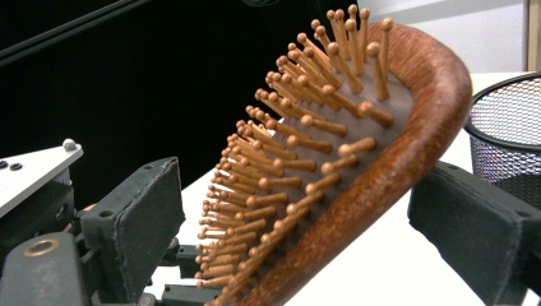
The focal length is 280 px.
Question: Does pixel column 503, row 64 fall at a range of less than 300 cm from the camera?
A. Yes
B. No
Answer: A

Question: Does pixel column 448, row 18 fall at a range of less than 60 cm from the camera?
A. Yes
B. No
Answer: B

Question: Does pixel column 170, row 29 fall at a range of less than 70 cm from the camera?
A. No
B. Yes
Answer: A

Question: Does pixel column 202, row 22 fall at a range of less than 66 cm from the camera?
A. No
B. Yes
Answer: A

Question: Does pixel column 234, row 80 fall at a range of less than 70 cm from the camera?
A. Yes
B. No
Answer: B

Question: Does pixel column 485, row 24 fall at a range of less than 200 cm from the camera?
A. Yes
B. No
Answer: A

